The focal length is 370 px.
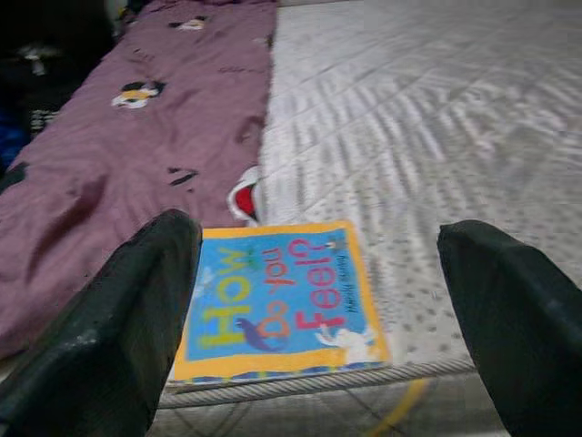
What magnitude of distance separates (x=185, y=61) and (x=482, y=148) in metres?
0.673

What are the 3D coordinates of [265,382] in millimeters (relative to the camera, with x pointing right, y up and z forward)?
(-22, -138, 302)

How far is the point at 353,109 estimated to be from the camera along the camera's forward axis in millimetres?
669

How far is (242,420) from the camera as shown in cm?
30.0

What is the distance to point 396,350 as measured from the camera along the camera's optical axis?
32.0 cm

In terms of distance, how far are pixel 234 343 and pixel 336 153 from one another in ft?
1.099

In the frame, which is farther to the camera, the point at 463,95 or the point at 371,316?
the point at 463,95

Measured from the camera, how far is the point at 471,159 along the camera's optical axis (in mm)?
528

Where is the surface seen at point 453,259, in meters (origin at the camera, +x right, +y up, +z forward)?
(0.042, -0.012, 0.096)

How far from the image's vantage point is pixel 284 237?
1.357 ft

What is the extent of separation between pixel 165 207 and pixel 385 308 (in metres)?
0.259

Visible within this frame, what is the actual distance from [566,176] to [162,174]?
1.766 ft

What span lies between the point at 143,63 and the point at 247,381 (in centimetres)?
82.9

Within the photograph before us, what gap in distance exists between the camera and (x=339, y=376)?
304 millimetres

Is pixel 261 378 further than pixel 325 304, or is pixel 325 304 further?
pixel 325 304

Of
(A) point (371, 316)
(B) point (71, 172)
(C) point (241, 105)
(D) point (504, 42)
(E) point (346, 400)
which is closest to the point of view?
(E) point (346, 400)

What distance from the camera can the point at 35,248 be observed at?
34.0 cm

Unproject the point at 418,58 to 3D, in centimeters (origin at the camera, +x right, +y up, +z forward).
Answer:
(29.0, 35.4, 84.1)

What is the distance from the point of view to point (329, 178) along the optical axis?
51.5 cm

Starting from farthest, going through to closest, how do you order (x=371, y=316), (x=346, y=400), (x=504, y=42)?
(x=504, y=42) > (x=371, y=316) > (x=346, y=400)

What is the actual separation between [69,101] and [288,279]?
68.6 centimetres

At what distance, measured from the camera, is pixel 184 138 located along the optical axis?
0.584m

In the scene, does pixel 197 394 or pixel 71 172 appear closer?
pixel 197 394
